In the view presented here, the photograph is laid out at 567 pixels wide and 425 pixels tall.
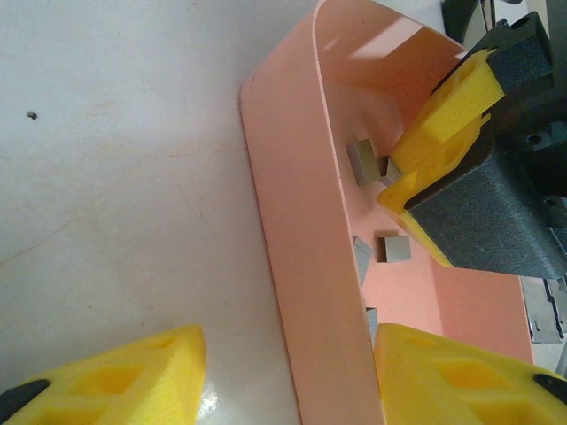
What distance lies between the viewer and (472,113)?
146mm

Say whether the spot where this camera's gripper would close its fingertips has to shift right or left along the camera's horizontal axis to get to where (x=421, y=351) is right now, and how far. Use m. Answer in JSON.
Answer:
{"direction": "right", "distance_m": 0.028}

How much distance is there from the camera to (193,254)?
106 mm

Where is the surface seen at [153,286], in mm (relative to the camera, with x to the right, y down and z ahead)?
(-36, 21, 97)

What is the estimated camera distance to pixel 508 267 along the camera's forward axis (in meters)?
0.12

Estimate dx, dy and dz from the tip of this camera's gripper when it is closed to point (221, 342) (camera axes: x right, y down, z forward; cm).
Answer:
(-2.1, 0.6, 1.5)

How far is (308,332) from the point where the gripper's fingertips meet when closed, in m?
0.01

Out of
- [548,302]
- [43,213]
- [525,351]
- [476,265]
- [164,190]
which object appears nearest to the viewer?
[43,213]

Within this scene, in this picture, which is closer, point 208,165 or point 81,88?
point 81,88

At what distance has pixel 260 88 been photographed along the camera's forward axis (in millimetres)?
113

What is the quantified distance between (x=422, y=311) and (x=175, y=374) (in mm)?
155

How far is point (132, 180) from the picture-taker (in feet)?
0.32

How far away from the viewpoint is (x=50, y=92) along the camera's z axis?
0.09 metres

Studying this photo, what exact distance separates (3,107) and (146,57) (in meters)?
0.04

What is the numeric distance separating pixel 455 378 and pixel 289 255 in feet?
0.18

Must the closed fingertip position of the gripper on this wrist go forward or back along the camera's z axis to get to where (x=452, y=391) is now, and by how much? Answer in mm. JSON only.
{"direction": "back", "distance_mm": 35}

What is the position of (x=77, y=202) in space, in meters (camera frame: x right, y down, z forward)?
(-0.052, -0.002, 0.087)

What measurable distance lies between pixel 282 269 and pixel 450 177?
0.198 feet

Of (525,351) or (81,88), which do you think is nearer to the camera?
(81,88)

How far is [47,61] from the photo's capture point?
86 mm

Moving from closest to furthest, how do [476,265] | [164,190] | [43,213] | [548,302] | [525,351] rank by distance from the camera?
[43,213]
[164,190]
[476,265]
[525,351]
[548,302]

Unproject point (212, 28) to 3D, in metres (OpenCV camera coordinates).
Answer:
(-0.025, -0.064, 0.121)

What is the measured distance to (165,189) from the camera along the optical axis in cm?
10.3

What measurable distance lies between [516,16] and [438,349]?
1.700ft

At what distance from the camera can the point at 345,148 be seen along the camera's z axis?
16.2 cm

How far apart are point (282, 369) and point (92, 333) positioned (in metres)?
0.07
